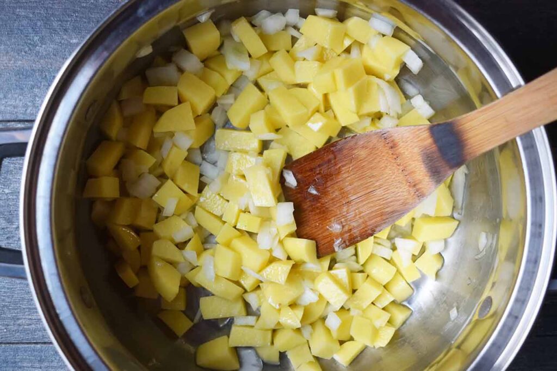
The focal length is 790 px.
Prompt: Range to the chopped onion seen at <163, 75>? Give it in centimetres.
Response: 42.5

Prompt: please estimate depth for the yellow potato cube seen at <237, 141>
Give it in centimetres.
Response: 44.1

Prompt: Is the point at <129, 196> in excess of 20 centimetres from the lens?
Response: Yes

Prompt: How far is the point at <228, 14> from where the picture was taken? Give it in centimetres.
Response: 42.0

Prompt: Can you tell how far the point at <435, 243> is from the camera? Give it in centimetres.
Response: 44.9

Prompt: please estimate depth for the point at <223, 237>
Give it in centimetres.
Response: 43.5

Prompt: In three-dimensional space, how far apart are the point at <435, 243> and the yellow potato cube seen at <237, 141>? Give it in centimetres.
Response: 12.6

